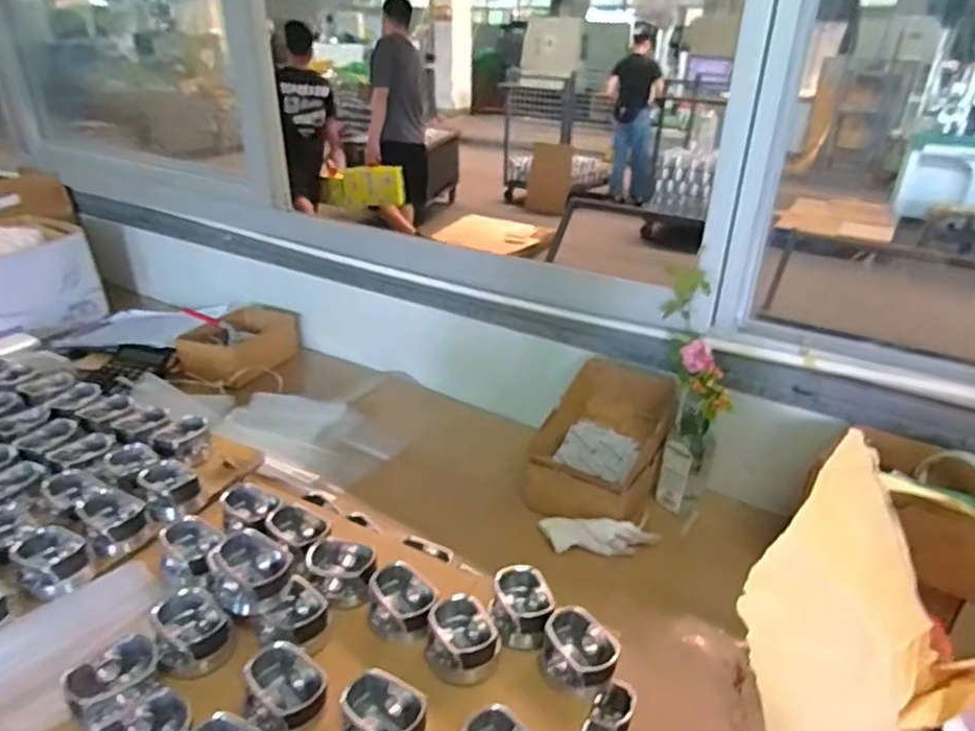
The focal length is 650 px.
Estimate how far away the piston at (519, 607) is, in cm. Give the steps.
Endpoints: (522, 564), (522, 650)
True size ≈ 9.4 cm
Size in pixels = 650 − 564 = 86 px
Depth = focal length × true size ÷ size in pixels = 650 × 9.4 ÷ 86 = 71.0 cm
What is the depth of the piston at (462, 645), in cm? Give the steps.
Endpoints: (462, 593), (462, 685)
True size ≈ 9.6 cm
Size in pixels = 685 − 593 = 92 px
Depth = focal length × true size ÷ size in pixels = 650 × 9.6 ÷ 92 = 67.8 cm
